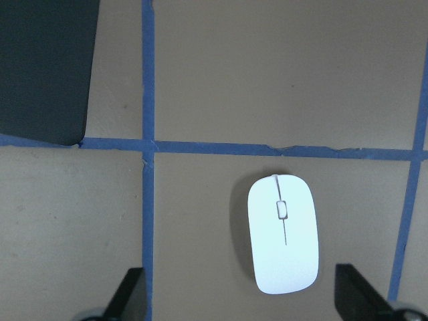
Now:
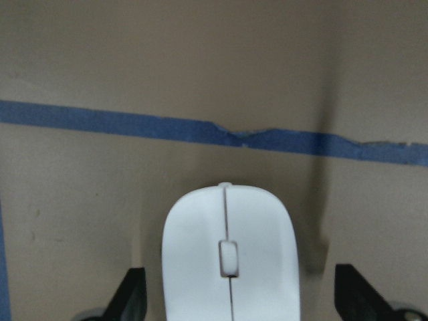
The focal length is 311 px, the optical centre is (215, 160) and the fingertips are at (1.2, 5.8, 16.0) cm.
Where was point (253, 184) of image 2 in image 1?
[287, 174]
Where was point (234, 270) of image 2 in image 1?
[285, 215]
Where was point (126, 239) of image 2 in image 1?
[222, 209]
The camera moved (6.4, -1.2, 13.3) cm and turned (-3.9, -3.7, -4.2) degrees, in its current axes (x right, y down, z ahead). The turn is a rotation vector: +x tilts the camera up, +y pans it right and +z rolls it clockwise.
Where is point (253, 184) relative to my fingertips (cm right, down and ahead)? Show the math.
Match in image 1: (287, 174)
Lens distortion: small
Corrected for the turn = (287, 174) rotated by (3.9, 3.7, 4.2) degrees = (308, 159)
Disparity in x = 308 - 253 = 55 px
Pixels from centre = 308 - 215 = 93 px
Depth = (focal length * move right - pixels from centre * move ahead) / disparity = (311 * 6.4 - 93 * 13.3) / 55 = (1990.4 - 1236.9) / 55 = 753.5 / 55 = 13.7 cm
Right of the camera = (x - centre x) * depth / focal length = (253 - 215) * 13.7 / 311 = 1.7 cm
Down from the camera = (y - centre y) * depth / focal length = (184 - 160) * 13.7 / 311 = 1.1 cm
Offset = (right, down, depth) - fingertips = (1.7, 1.1, 13.7) - (1.2, 5.8, 16.0) = (0.5, -4.7, -2.3) cm
Would closing now pinch that exact spot? no
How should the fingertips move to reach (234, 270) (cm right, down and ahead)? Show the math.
Match in image 1: (285, 215)
Lens distortion: small
Corrected for the turn = (285, 215) rotated by (3.9, 3.7, 4.2) degrees = (302, 200)
Disparity in y = 200 - 270 = -70 px
Pixels from centre = 200 - 160 = 40 px
Depth = (focal length * move down - pixels from centre * move ahead) / disparity = (311 * (-1.2) - 40 * 13.3) / (-70) = (-373.2 - 532) / (-70) = -905.2 / (-70) = 12.9 cm
Right of the camera = (x - centre x) * depth / focal length = (234 - 215) * 12.9 / 311 = 0.8 cm
Down from the camera = (y - centre y) * depth / focal length = (270 - 160) * 12.9 / 311 = 4.6 cm
Offset = (right, down, depth) - fingertips = (0.8, 4.6, 12.9) - (1.2, 5.8, 16.0) = (-0.4, -1.2, -3.1) cm
Would closing now pinch that exact spot? maybe
